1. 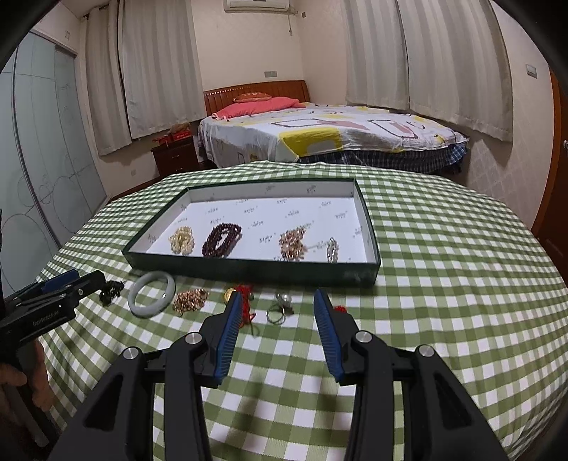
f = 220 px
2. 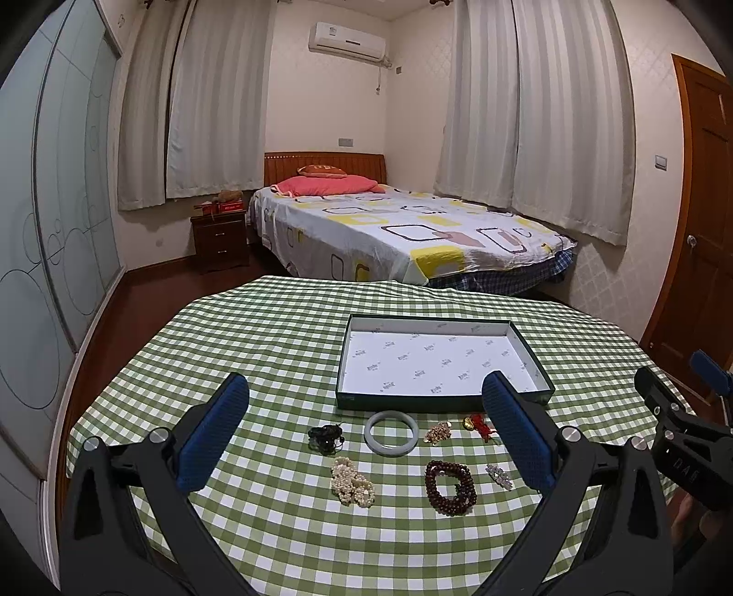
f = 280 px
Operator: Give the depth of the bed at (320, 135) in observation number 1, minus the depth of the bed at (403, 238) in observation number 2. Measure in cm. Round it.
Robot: -32 centimeters
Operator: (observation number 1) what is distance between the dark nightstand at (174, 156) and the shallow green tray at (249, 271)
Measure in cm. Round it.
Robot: 220 centimeters
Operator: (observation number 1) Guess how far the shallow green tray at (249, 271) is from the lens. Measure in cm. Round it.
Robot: 22 centimeters
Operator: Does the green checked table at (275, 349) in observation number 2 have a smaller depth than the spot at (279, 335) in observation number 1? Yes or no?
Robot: no
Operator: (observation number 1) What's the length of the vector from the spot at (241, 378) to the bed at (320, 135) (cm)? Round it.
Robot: 67 centimeters
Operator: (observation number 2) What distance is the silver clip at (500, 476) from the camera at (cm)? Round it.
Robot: 26 centimeters
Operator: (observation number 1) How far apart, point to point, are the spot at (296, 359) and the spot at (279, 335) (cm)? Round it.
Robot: 3 centimeters
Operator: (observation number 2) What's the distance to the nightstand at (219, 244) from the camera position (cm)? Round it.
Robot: 202 centimeters
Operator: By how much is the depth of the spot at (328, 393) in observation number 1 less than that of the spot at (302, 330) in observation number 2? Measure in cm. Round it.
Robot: 41 centimeters
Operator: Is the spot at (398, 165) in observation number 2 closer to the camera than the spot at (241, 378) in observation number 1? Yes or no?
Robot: no
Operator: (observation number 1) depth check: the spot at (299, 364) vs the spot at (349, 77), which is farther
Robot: the spot at (349, 77)
